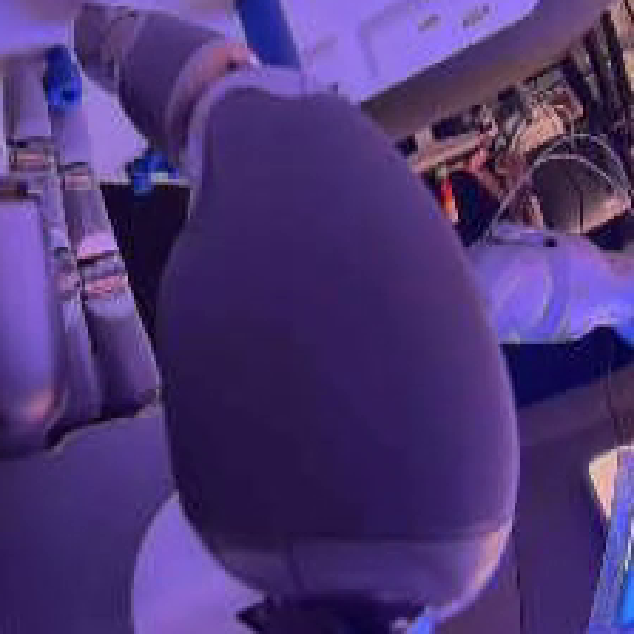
Looking at the spot at x=271, y=29 and the spot at x=317, y=38, the one further back is the spot at x=317, y=38.
distance from the spot at x=52, y=44 to the spot at x=271, y=29 is roughly 76 mm
The range from the camera to the small blue peg at x=268, y=21 is 103 mm.
